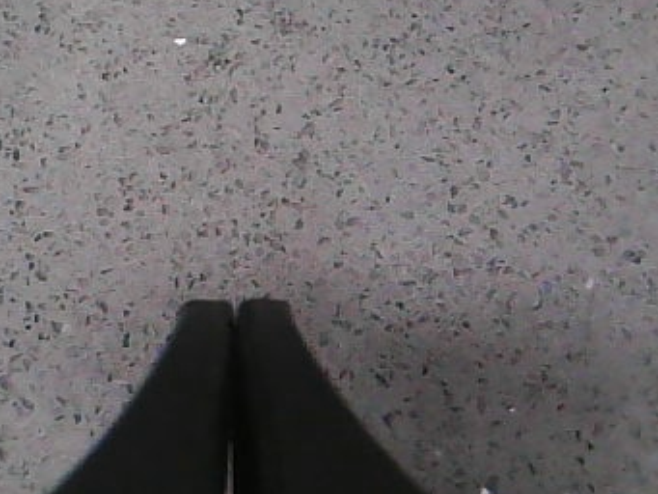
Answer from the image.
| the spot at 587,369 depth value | 10in. |
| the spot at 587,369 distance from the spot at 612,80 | 3in. |
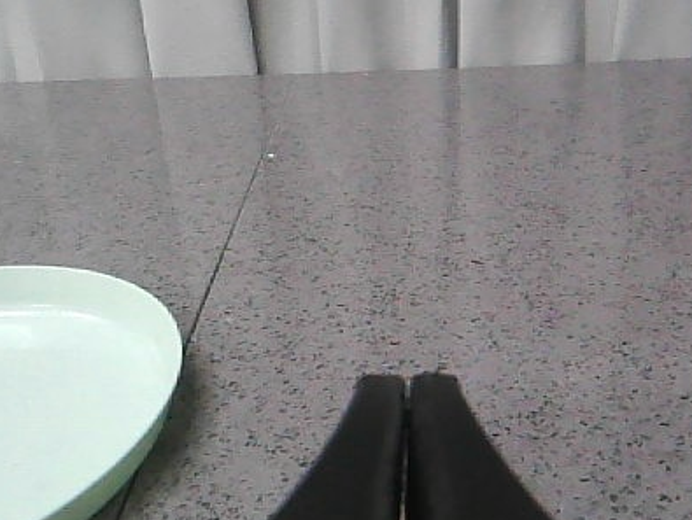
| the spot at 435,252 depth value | 16in. |
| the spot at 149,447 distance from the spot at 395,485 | 8in. |
